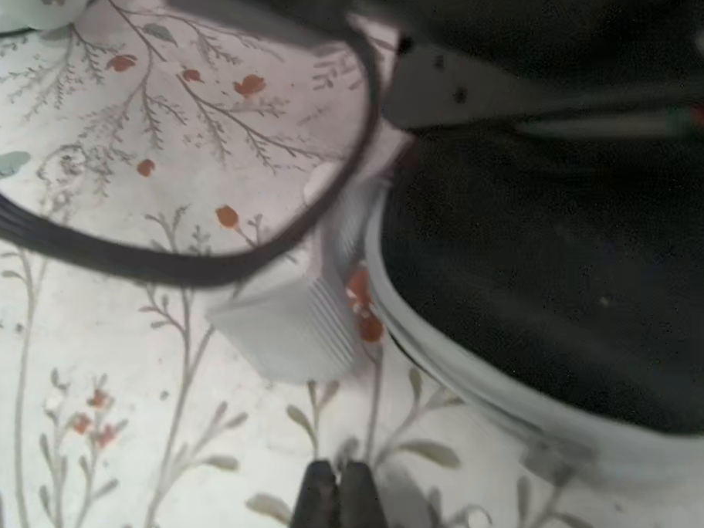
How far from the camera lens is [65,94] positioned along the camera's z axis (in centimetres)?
19.0

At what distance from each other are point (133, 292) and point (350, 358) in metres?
0.064

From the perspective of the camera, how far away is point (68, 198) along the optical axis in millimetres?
161

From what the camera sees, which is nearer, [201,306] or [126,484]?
[126,484]

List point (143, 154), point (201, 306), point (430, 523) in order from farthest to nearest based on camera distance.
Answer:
point (143, 154) → point (201, 306) → point (430, 523)

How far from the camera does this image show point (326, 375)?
0.123m

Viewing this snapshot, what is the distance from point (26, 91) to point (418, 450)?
188 millimetres

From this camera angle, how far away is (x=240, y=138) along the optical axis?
0.568 ft

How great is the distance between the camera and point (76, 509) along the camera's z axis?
0.371 feet

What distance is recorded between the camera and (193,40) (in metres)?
0.207

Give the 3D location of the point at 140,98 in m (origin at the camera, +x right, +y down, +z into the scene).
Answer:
(-0.080, -0.058, 0.187)

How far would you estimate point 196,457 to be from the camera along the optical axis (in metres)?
0.118

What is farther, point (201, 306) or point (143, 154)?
point (143, 154)

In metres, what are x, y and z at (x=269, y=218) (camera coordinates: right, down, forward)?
(-0.025, -0.014, 0.154)

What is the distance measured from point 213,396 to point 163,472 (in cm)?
1.8

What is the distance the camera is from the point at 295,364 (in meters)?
0.120

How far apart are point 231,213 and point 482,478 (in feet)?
0.309

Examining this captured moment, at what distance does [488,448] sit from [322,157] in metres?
0.094

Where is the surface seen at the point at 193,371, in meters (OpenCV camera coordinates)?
(-0.039, 0.024, 0.129)

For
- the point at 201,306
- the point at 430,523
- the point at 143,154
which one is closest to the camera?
the point at 430,523

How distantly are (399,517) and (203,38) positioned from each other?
18.1 cm

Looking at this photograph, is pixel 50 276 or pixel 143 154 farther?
pixel 143 154

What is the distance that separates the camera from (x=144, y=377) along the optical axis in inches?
5.05
